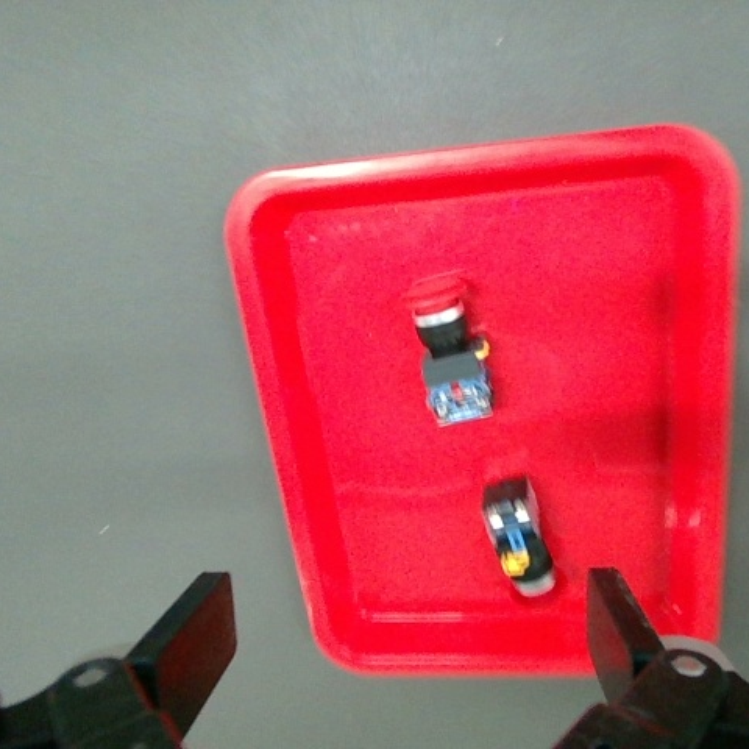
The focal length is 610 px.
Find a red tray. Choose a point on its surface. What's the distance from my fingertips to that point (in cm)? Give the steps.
Where the fingertips would meet: pixel (413, 609), depth ≈ 16.4 cm
Red tray: pixel (590, 242), depth ≈ 32.7 cm
Forward = object depth - fingertip depth = 32.7 - 16.4 = 16.3 cm
Right of the fingertips ≈ 8.6 cm
Down from the fingertips ≈ -13.7 cm
Total distance = √(forward² + right² + down²) = √(16.3² + 8.6² + (-13.7)²) = 23.0 cm
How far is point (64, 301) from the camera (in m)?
0.373
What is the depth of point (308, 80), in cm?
31.7
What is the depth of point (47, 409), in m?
0.400
